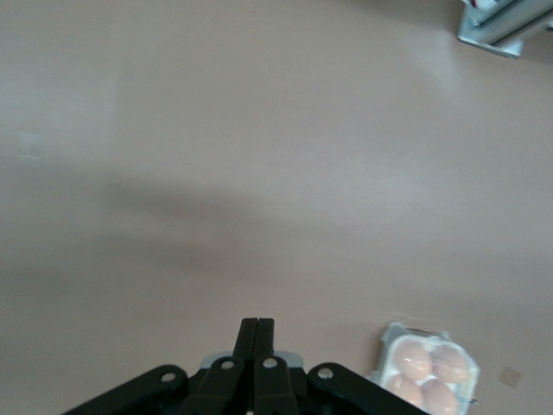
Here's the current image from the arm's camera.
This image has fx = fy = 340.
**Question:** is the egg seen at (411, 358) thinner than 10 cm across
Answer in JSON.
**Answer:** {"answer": true}

